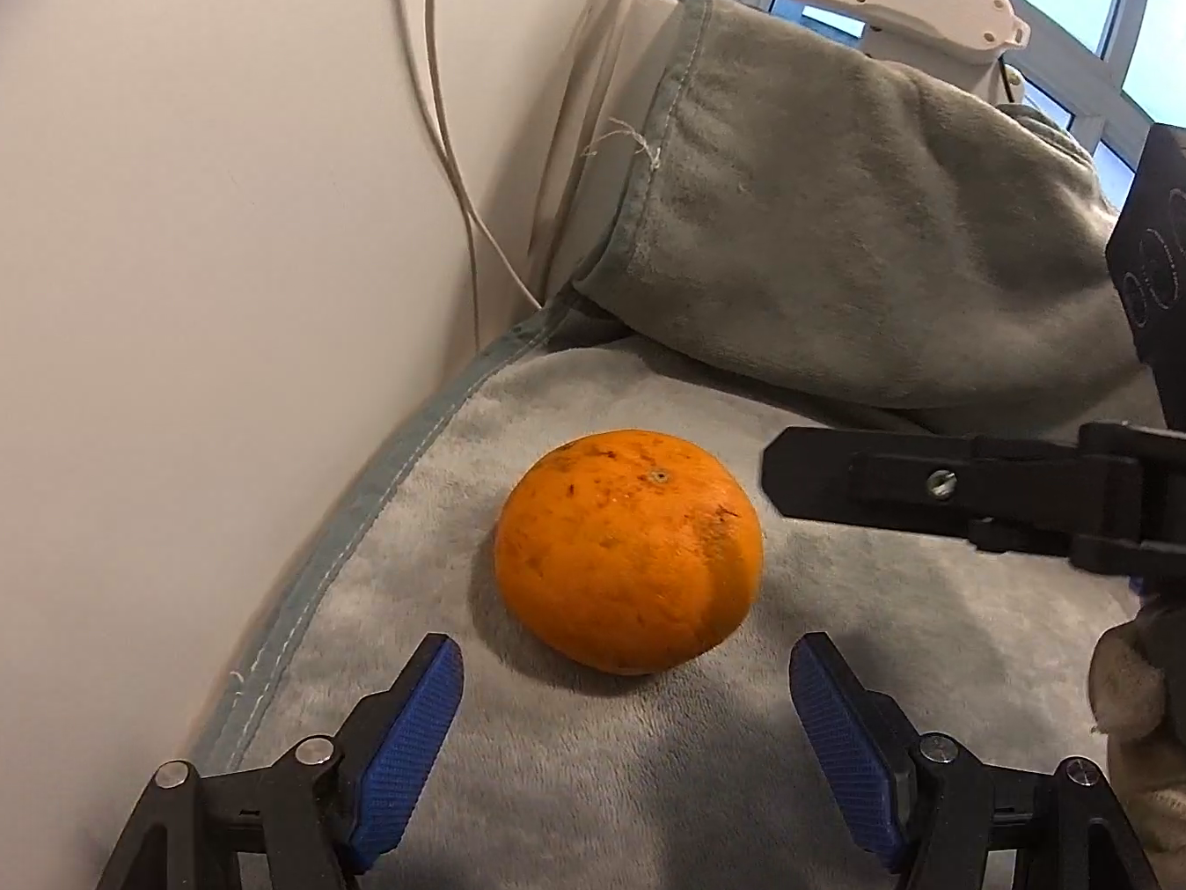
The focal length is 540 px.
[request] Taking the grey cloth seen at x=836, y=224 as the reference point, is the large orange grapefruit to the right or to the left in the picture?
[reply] left
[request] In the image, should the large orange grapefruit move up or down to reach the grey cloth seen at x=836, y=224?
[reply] up
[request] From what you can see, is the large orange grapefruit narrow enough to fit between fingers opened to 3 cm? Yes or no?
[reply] no
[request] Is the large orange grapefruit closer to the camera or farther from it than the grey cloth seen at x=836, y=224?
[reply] closer
